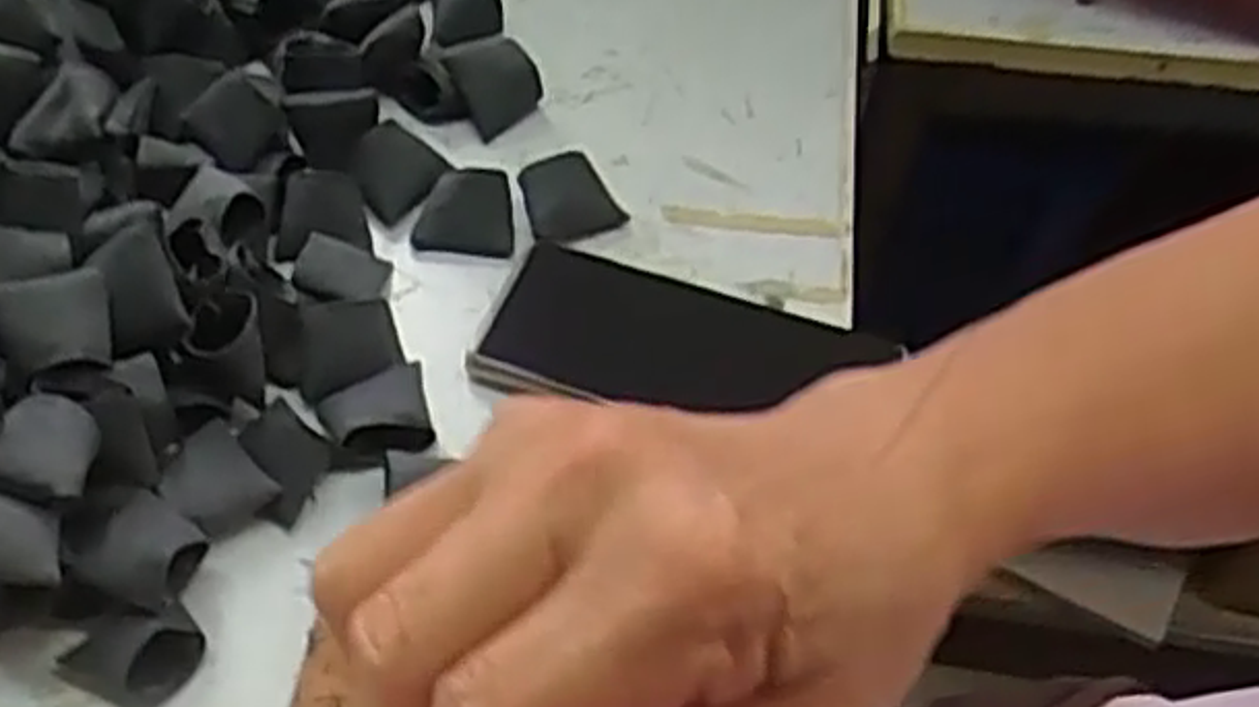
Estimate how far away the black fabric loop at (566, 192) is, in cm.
56.2
